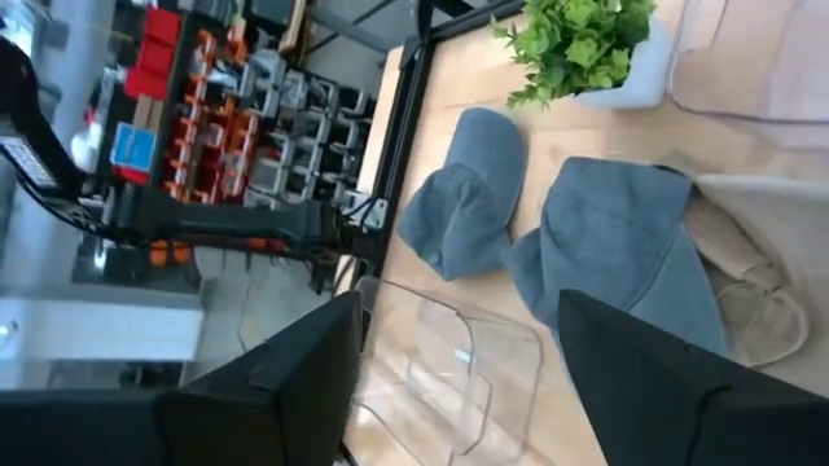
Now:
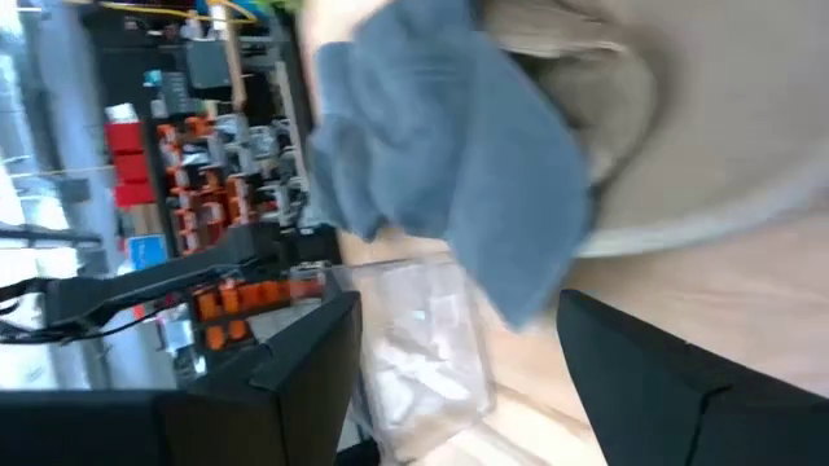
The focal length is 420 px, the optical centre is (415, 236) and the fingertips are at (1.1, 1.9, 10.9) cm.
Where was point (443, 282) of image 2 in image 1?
[513, 348]
